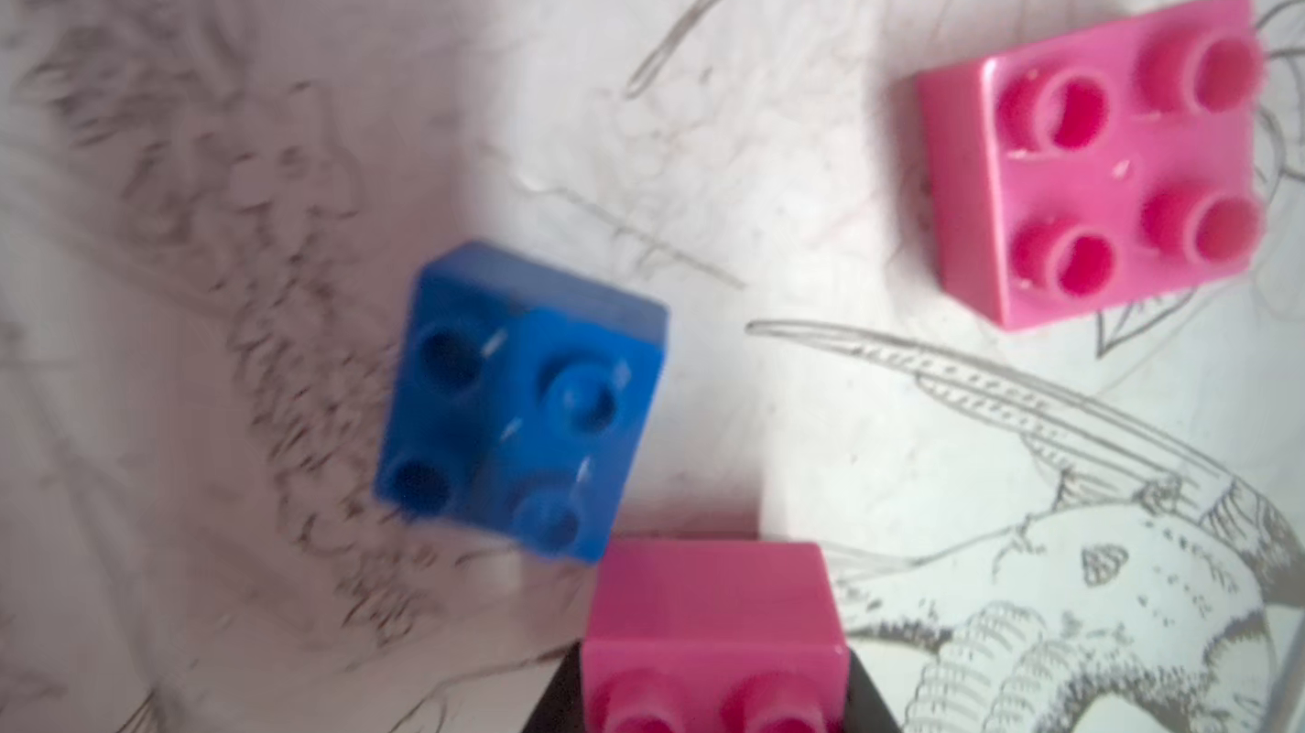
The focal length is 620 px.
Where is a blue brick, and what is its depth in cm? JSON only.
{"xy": [532, 356], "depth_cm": 7.7}
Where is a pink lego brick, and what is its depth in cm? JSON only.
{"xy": [715, 642], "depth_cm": 7.2}
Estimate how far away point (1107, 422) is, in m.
0.104
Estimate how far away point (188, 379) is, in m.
0.096
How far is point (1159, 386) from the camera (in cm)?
10.2
